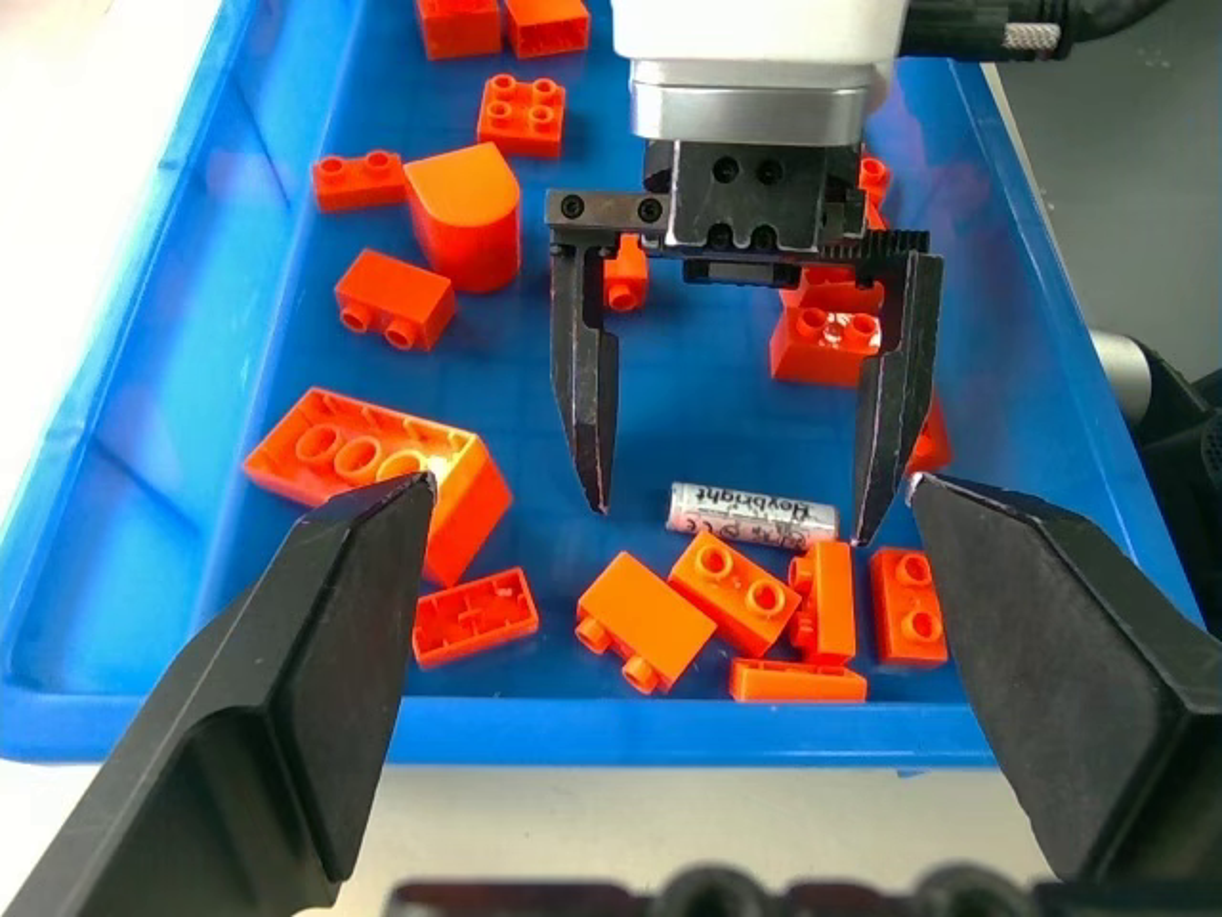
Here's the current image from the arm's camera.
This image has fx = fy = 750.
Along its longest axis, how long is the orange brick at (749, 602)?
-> 3 cm.
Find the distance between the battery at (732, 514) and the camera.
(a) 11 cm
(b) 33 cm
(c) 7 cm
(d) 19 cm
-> d
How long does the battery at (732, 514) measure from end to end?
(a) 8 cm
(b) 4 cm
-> b
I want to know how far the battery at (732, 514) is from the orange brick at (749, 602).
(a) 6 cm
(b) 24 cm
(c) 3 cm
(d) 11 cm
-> c
